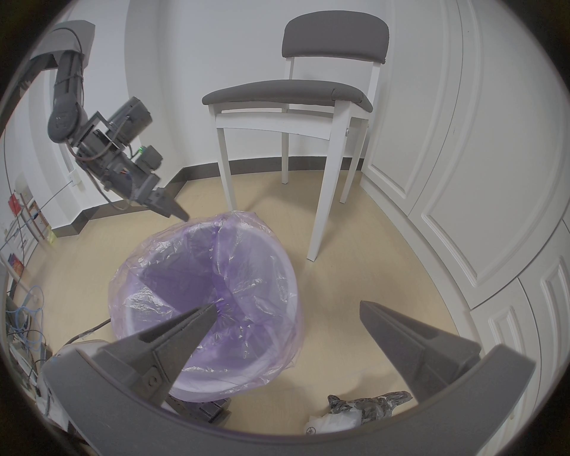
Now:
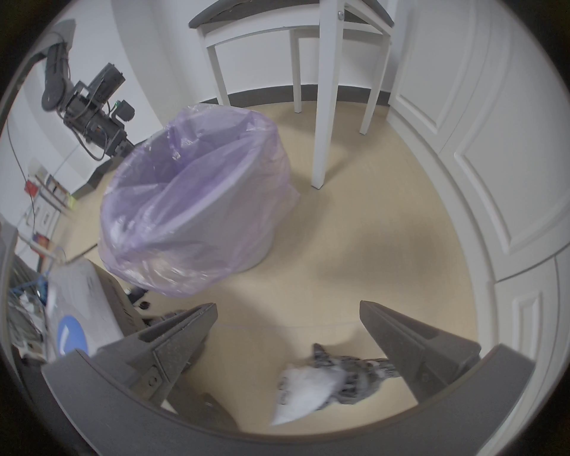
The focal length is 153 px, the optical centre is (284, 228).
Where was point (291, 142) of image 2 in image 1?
[284, 215]
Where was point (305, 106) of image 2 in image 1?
[291, 177]
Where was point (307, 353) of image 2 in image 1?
[325, 404]
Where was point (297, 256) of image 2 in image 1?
[303, 324]
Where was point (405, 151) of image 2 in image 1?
[379, 214]
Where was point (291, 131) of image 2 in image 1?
[282, 203]
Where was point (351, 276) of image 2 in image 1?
[350, 335]
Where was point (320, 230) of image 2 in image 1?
[319, 299]
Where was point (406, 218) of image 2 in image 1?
[388, 277]
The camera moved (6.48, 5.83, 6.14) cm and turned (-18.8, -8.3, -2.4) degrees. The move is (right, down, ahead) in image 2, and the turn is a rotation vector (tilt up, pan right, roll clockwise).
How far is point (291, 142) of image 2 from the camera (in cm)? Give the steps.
In image 1: (284, 215)
Lens distortion: too large to triangulate
Estimated depth ≈ 50.3 cm
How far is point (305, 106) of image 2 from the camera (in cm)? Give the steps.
In image 1: (291, 177)
Lens distortion: too large to triangulate
Estimated depth ≈ 64.9 cm
